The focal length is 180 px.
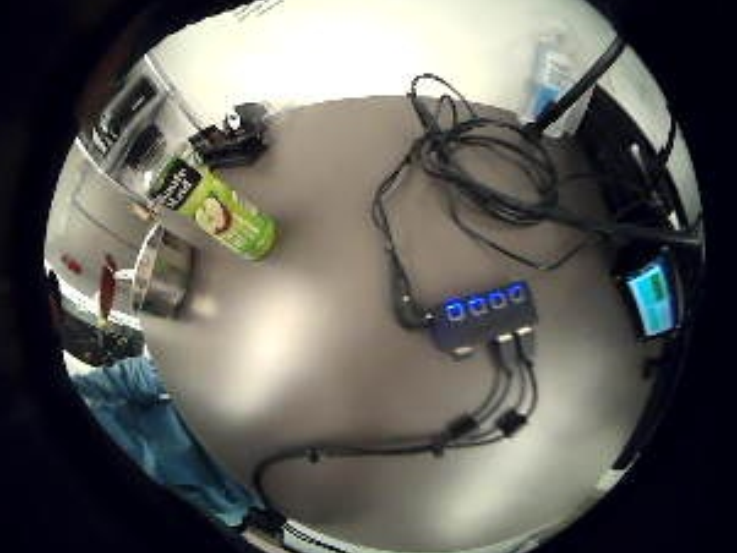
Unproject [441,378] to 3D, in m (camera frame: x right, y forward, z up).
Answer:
(0.060, 0.136, -0.085)

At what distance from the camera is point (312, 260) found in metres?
0.20

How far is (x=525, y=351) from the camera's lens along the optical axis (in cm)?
11.3

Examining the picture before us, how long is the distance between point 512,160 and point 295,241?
0.31 m

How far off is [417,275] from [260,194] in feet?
0.90

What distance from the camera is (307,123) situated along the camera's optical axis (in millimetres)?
302

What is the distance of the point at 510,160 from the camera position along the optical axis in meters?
0.17

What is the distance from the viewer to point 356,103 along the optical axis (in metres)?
0.29

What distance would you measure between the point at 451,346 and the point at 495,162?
23.0cm

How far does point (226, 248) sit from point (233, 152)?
0.24m

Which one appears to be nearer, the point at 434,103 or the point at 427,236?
the point at 427,236

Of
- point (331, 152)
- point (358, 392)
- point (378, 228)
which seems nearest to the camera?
point (358, 392)

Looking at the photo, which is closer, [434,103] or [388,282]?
[388,282]

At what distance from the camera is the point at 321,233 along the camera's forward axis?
0.676 ft

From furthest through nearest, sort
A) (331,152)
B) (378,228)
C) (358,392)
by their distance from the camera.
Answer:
(331,152)
(378,228)
(358,392)

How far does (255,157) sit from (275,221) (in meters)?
0.21

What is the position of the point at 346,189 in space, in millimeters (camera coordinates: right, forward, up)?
(-28, 217, 110)

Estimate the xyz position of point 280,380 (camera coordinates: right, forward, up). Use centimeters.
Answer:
(-9.0, 16.6, -10.9)

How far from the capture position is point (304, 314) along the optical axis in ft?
0.60

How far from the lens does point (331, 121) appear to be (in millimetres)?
283

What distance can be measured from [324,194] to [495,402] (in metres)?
0.29

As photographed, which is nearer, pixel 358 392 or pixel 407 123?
pixel 358 392

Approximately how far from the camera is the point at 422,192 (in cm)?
19.4
